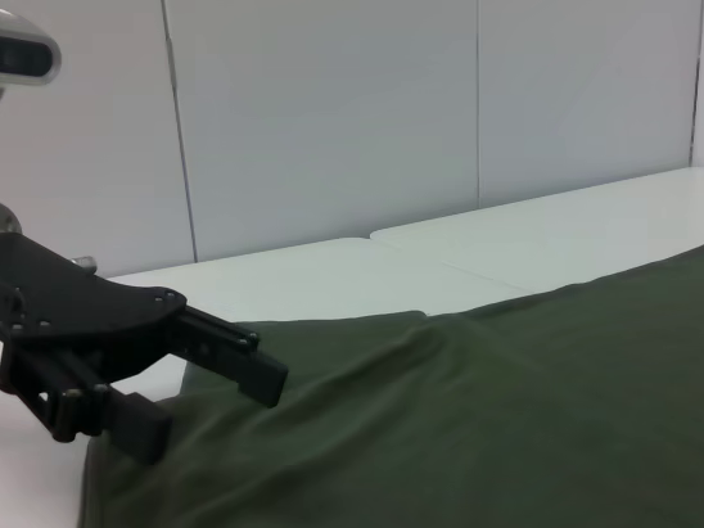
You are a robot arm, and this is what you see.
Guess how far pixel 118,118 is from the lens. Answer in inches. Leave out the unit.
30.4
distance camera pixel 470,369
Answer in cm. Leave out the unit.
49.1
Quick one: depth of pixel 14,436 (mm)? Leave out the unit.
466
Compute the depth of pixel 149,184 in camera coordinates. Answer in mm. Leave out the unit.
796
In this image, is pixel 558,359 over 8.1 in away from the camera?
yes
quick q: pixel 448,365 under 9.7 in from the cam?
no
